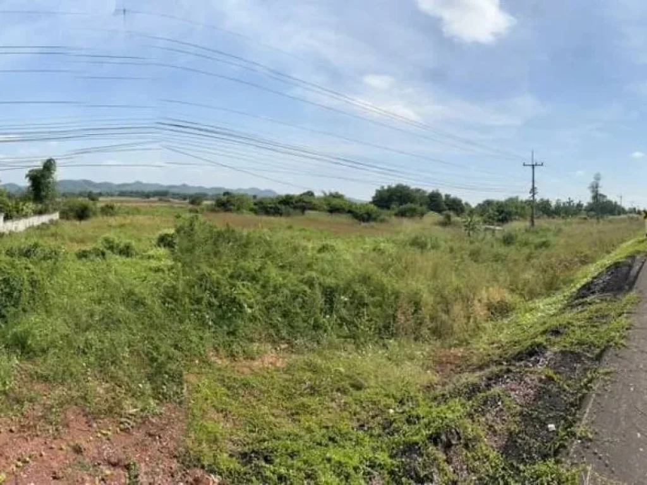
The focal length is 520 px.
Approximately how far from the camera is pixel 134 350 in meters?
5.80

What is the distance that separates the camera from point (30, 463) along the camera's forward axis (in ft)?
12.3

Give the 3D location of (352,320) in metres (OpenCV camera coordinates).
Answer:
(0.48, 1.28, 8.55)

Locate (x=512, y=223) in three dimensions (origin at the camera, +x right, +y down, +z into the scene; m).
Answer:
(17.72, -1.75, 49.03)

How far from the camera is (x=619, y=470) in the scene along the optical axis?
3924 mm

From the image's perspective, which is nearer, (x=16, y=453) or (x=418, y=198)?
(x=16, y=453)

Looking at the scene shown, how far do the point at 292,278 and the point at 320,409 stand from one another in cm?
382

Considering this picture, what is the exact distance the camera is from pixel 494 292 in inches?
452

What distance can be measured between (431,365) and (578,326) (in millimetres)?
2507

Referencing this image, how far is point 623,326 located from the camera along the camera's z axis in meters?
7.60

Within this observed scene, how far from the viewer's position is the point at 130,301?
7031 millimetres

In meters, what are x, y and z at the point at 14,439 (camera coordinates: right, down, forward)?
(-2.35, 1.50, 3.97)

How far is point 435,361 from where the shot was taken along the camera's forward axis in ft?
25.1

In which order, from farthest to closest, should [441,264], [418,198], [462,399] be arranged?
[418,198] → [441,264] → [462,399]

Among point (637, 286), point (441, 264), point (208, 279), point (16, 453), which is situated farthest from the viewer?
point (441, 264)

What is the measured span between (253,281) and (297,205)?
120ft

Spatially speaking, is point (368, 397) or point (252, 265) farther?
point (252, 265)

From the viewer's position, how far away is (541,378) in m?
5.88

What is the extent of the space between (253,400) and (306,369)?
1.14 metres

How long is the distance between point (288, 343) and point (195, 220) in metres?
6.25

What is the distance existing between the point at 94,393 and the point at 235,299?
9.79 ft

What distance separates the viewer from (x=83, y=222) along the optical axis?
34938mm
